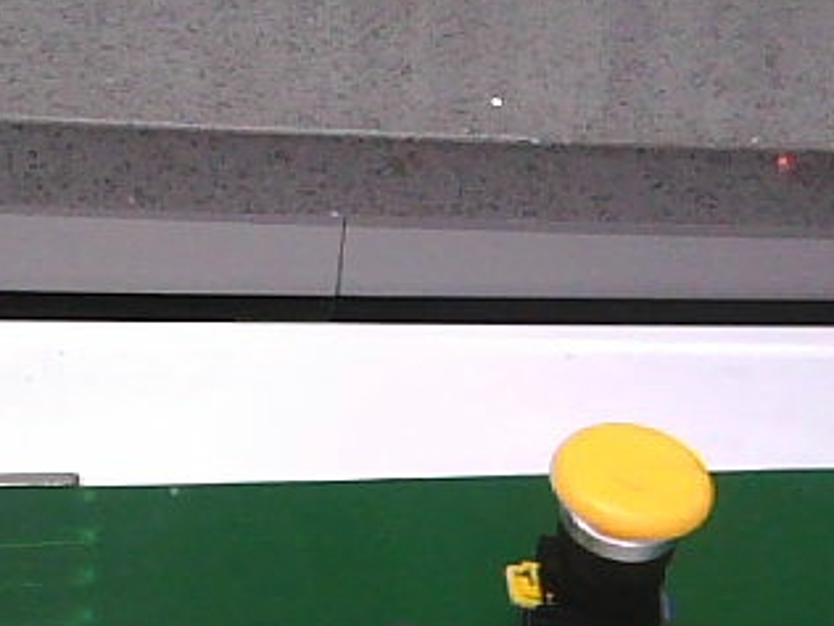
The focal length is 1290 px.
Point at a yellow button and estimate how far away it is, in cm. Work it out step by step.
Pixel: (629, 479)
Edge pixels: (552, 482), (711, 482)
Span in the image = 711 - 552 = 159 px
True span ≈ 3.8 cm
Depth = focal length * true span / span in the image = 1290 * 3.8 / 159 = 30.8 cm
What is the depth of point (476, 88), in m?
0.570
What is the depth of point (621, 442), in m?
0.322
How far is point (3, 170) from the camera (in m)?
0.520
